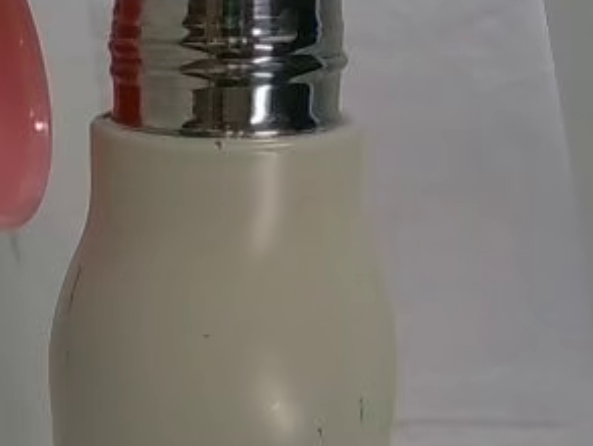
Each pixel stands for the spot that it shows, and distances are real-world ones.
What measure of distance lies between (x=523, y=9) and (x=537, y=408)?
0.891ft

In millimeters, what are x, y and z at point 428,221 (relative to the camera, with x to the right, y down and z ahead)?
(88, 0, 565)

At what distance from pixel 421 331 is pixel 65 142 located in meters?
0.270

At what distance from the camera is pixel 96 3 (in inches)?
23.76

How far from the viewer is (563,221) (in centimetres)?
56.1

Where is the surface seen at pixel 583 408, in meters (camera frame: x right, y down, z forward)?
(0.188, 0.123, 0.546)

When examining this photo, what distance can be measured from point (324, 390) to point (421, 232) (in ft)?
1.447

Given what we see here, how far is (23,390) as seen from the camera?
33.6 centimetres

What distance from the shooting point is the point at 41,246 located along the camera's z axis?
38.7cm

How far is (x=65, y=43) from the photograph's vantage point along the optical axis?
482 mm

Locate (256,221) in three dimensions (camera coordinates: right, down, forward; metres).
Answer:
(-0.006, 0.000, 0.123)

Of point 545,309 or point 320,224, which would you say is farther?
point 545,309

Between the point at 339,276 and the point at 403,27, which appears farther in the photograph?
the point at 403,27

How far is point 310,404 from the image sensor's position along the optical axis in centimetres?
13.0

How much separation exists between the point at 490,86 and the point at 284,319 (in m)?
0.479

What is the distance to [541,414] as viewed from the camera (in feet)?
1.791

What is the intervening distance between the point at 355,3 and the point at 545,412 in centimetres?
31.0

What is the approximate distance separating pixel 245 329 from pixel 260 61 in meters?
0.041

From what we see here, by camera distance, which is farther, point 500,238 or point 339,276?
point 500,238

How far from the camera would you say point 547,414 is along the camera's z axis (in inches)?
21.49

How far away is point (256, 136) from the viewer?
12.2 centimetres
